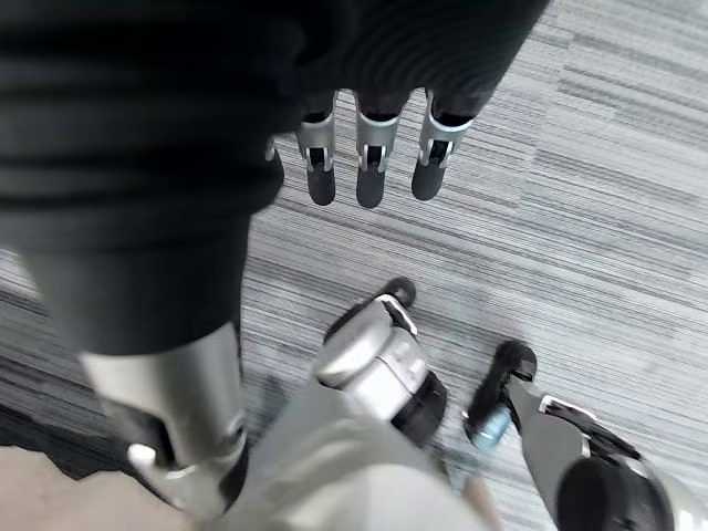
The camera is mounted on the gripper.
farther target (the point at 438,33, the point at 509,268) ... point at 509,268
depth at the point at 264,372 (centimetres) ... 64.9
the point at 148,295 z distance from camera (centimetres) ... 6.3
depth reading for the point at 539,408 (centimetres) ... 44.1
estimated depth of the point at 553,435 (centimetres) ... 38.2
the point at 383,131 observed depth (centimetres) ... 14.7
dist the point at 148,295 to the point at 539,408 (centimetres) ... 50.8
